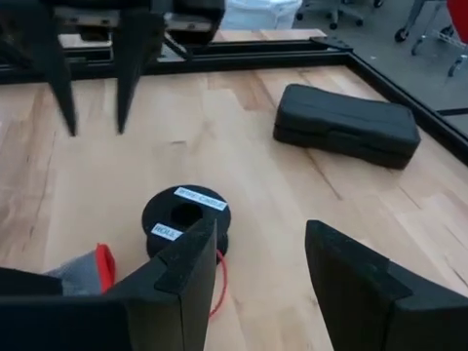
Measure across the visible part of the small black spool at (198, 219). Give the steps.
Actual size: about 6.6 cm
Opposite edges: (141, 221), (230, 219)
Apparent size = sqrt((230 - 141)^2 + (221 - 219)^2) = 89 px
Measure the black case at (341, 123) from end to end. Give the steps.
Actual size: about 15.4 cm
Opposite edges: (278, 108), (419, 142)
Apparent size = sqrt((419 - 278)^2 + (142 - 108)^2) = 145 px
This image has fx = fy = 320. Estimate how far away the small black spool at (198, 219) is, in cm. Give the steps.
Depth = focal length * actual size / apparent size = 320 * 6.6 / 89 = 23.7 cm
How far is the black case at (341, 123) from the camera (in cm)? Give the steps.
Depth = focal length * actual size / apparent size = 320 * 15.4 / 145 = 34.0 cm
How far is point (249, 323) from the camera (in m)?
0.22
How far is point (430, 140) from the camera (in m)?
0.40
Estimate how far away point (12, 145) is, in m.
0.34
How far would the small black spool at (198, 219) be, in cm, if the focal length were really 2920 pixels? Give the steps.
Depth = focal length * actual size / apparent size = 2920 * 6.6 / 89 = 216.5 cm
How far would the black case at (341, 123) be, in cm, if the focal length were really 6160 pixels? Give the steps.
Depth = focal length * actual size / apparent size = 6160 * 15.4 / 145 = 654.2 cm
